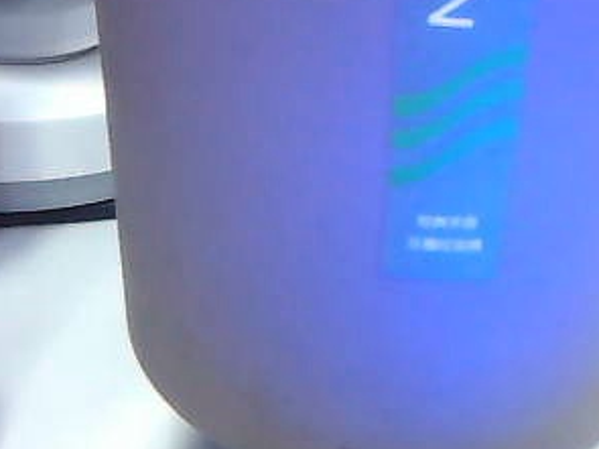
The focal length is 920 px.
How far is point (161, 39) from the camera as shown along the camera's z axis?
188mm

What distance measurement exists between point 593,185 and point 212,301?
0.091m

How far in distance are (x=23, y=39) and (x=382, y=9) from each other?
319 mm

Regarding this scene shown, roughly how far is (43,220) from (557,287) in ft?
0.960

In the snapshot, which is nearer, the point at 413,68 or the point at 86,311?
the point at 413,68

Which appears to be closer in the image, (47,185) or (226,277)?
(226,277)

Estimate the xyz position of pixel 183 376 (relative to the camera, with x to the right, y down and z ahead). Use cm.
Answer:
(-2.9, 3.8, 24.2)

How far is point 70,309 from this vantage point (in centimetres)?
38.2

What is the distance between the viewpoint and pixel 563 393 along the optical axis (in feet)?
0.731

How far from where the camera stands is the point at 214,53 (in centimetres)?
18.1

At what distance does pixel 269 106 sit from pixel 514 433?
4.10 inches

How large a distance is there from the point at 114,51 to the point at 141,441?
0.159 meters

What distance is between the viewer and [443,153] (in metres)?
0.176

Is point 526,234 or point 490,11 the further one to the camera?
point 526,234

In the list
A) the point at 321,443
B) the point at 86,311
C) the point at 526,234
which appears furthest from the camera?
the point at 86,311

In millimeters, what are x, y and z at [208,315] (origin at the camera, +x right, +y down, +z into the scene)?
(-21, 21, 223)

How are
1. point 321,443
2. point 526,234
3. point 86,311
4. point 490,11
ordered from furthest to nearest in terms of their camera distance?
point 86,311 → point 321,443 → point 526,234 → point 490,11

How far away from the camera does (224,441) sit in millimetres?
245

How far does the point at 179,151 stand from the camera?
200mm

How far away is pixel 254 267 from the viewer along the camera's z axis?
0.676ft

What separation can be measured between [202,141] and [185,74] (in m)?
0.015

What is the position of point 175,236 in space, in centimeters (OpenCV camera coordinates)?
(-2.8, 0.3, 21.6)

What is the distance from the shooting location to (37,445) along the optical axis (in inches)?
12.59
